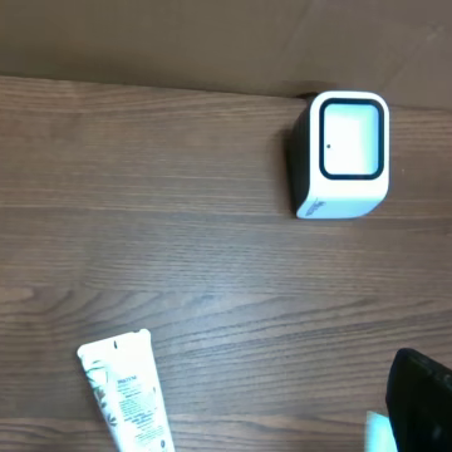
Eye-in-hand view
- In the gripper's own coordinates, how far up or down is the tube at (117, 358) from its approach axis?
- 20.6 centimetres down
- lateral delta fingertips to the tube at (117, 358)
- 4.8 centimetres left
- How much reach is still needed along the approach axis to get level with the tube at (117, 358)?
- 21.8 centimetres
